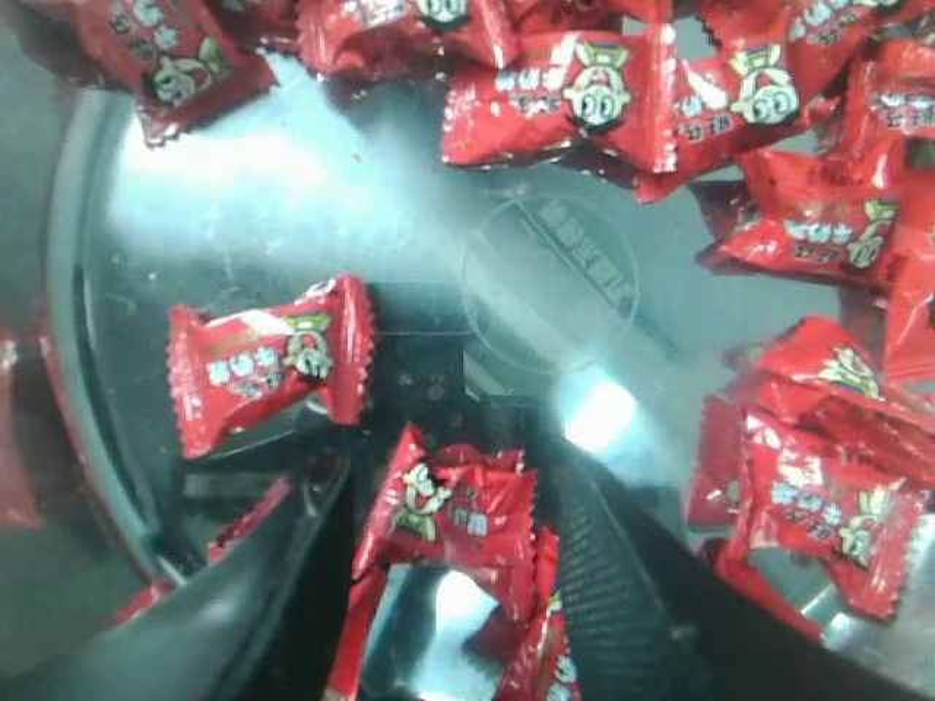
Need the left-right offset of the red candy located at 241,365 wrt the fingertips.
Close to 4.0 cm to the left.
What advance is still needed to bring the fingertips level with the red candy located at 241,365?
Roughly 2.1 cm ahead of the tips.
